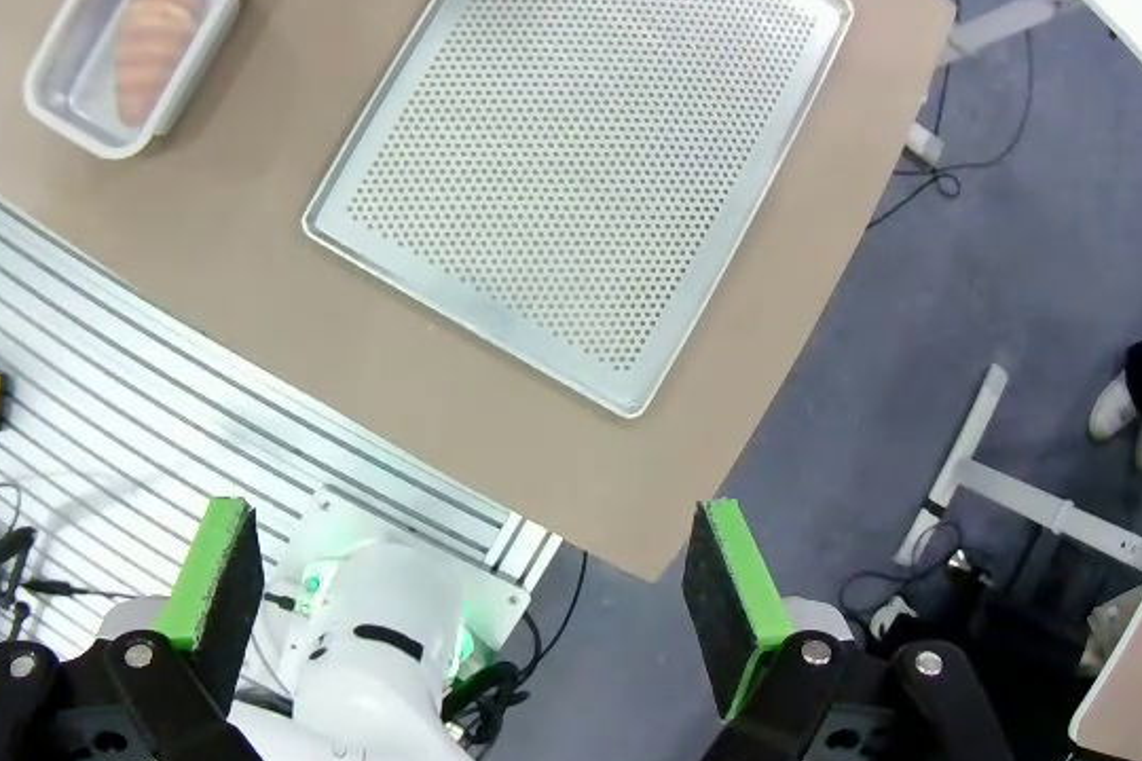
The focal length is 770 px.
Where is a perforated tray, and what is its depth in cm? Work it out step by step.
Position in the image: (553, 172)
Edge pixels: (421, 20), (752, 213)
Span in pixels = sqrt((752 - 421)**2 + (213 - 20)**2) = 383 px
Actual span ~ 30.6 cm
Depth = focal length * actual span / span in pixels = 770 * 30.6 / 383 = 61.5 cm
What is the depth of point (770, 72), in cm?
58.7
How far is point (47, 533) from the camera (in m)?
0.74
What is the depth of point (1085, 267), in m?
1.48
